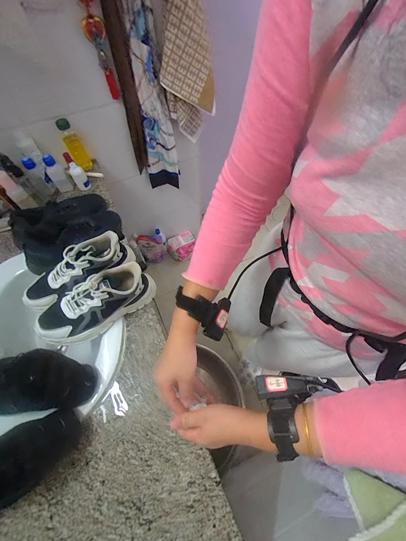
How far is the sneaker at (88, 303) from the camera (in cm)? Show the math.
Edges: (44, 340), (146, 274)
Actual span across the line of sight ≈ 29.9 cm
Apparent span = √((146 - 44)² + (340 - 274)²) = 121 px
Focal length ≈ 230 px
Distance = focal length × actual span / apparent span = 230 × 29.9 / 121 = 56.8 cm
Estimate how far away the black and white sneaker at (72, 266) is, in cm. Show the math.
Edges: (24, 302), (128, 245)
Actual span across the line of sight ≈ 31.0 cm
Apparent span = √((128 - 24)² + (302 - 245)²) = 119 px
Distance = focal length × actual span / apparent span = 230 × 31.0 / 119 = 59.9 cm
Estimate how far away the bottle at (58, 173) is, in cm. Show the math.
Edges: (44, 155), (70, 191)
Actual span across the line of sight ≈ 15.2 cm
Apparent span = √((70 - 44)² + (191 - 155)²) = 44 px
Distance = focal length × actual span / apparent span = 230 × 15.2 / 44 = 79.5 cm
